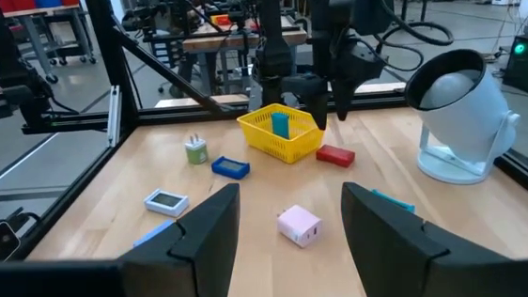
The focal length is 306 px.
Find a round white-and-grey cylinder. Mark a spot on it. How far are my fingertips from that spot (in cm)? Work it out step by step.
Where the fingertips would meet: pixel (295, 196), depth: about 10.9 cm
Round white-and-grey cylinder: pixel (459, 118), depth: about 41.5 cm
Forward = object depth - fingertip depth = 41.5 - 10.9 = 30.6 cm
Right of the fingertips: about 25.6 cm
Down from the fingertips: about -5.4 cm
Straight-line distance = sqrt(forward^2 + right^2 + down^2) = sqrt(30.6^2 + 25.6^2 + (-5.4)^2) = 40.3 cm
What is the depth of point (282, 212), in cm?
45.0
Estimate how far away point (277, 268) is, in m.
0.360
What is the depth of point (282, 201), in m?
0.470
